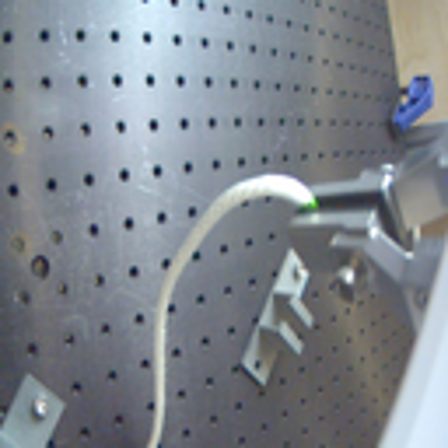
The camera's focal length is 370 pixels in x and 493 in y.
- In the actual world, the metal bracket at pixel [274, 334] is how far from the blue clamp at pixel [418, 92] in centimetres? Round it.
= 34
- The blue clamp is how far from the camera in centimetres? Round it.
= 45
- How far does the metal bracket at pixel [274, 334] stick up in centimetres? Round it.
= 3
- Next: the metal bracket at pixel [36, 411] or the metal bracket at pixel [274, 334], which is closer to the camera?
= metal bracket at pixel [36, 411]
